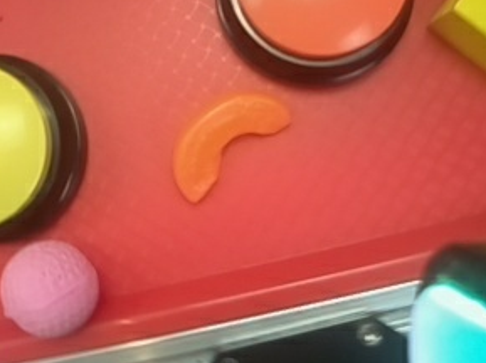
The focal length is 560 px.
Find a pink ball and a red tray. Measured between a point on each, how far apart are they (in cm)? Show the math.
Pink ball: pixel (49, 288), depth ≈ 22.3 cm
Red tray: pixel (404, 162), depth ≈ 24.9 cm
Gap across the image ≈ 16.1 cm
Depth gap = 24.9 - 22.3 = 2.6 cm
Straight-line distance = √(gap across the image² + depth gap²) = √(16.1² + 2.6²) = 16.3 cm
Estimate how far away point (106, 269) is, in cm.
25.2
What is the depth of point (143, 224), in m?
0.25
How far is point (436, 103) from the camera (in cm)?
25.1
